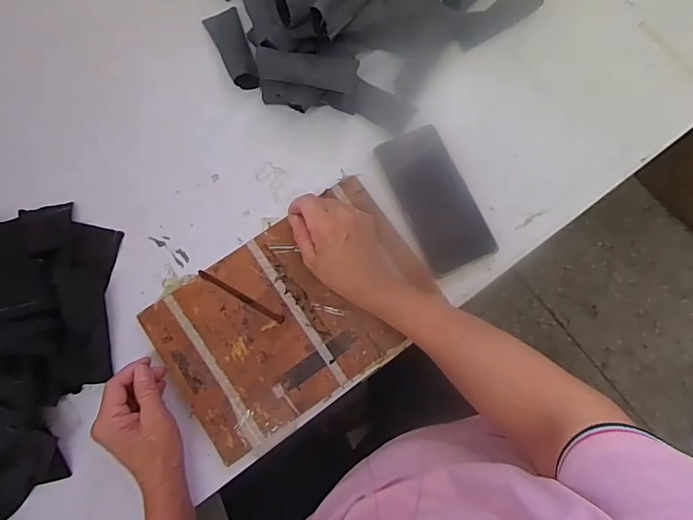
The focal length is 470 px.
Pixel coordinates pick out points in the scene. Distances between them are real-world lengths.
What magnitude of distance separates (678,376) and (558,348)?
0.327 metres

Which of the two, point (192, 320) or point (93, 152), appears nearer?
point (192, 320)

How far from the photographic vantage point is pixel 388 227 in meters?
0.513

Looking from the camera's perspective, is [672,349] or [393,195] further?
[672,349]

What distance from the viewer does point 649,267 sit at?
1.332 m

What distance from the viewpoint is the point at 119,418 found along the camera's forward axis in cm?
41.8

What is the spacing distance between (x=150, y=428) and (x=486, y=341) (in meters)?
0.308

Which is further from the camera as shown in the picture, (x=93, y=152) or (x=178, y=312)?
(x=93, y=152)

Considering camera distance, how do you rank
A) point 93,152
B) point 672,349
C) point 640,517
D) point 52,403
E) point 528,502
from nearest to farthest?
point 640,517
point 528,502
point 52,403
point 93,152
point 672,349

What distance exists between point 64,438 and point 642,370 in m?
1.367

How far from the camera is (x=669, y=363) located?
1.272 metres

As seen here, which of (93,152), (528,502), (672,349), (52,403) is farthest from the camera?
(672,349)

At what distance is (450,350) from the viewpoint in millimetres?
413

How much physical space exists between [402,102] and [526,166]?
161mm

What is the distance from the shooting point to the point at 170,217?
0.533 m

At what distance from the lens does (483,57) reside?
559mm

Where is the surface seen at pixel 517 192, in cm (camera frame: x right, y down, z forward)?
(19.3, -7.6, 52.8)

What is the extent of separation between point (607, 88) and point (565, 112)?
0.200ft

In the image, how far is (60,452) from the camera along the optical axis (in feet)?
1.532

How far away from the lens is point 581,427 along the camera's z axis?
325 mm

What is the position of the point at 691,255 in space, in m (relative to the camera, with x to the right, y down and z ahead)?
(0.979, -0.012, 1.329)

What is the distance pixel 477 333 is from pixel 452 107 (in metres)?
0.281

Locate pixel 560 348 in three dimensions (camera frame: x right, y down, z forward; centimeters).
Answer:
(58.2, 23.9, 127.0)
